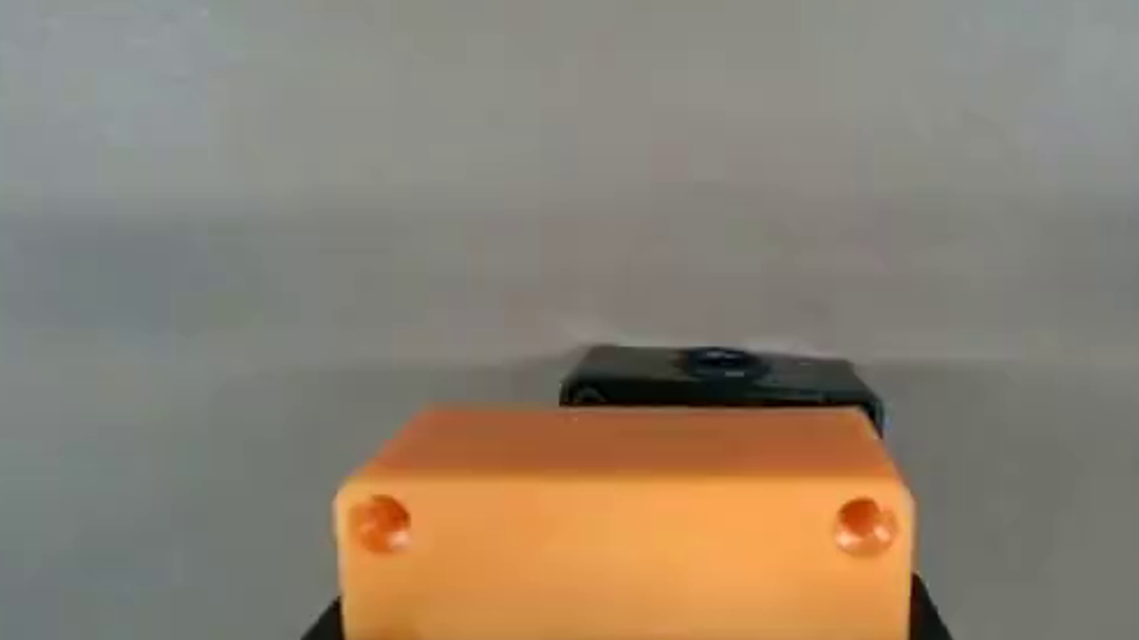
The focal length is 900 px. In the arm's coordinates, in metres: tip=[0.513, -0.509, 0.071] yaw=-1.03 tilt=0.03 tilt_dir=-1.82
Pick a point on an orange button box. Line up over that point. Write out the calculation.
Orange button box: pixel (627, 601)
Spot straight below the gripper: (659, 461)
Gap right in the image ≈ -0.001 m
Gap up in the image ≈ 0.017 m, after correcting for the viewing angle (in raw pixels, the point is below the landing spot)
Image right, in the arm's axes = (cos(yaw), sin(yaw)) = (cos(-1.03), sin(-1.03)) = (0.515, -0.857)
Image up, in the arm's axes = (-sin(yaw), cos(yaw)) = (0.857, 0.515)
Move = gap right · image right + gap up · image up = -0.001 · (0.515, -0.857) + 0.017 · (0.857, 0.515) = (0.014, 0.010) m
New position = tip + move = (0.513, -0.509) + (0.014, 0.010) = (0.527, -0.499) m
Length of the move = √(0.014² + 0.010²) = 0.017 m
Lined up already (within 0.02 m)? 0.017 < 0.02, so yes
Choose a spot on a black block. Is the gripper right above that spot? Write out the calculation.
Black block: pixel (721, 375)
Spot straight below the gripper: (659, 461)
Gap right in the image ≈ 0.014 m
Gap up in the image ≈ 0.028 m
Image right, in the arm's axes = (cos(yaw), sin(yaw)) = (cos(-1.03), sin(-1.03)) = (0.515, -0.857)
Image up, in the arm's axes = (-sin(yaw), cos(yaw)) = (0.857, 0.515)
Move = gap right · image right + gap up · image up = 0.014 · (0.515, -0.857) + 0.028 · (0.857, 0.515) = (0.031, 0.002) m
New position = tip + move = (0.513, -0.509) + (0.031, 0.002) = (0.544, -0.507) m
Length of the move = √(0.031² + 0.002²) = 0.031 m
Lined up (within 0.02 m)? 0.031 ≥ 0.02, so no
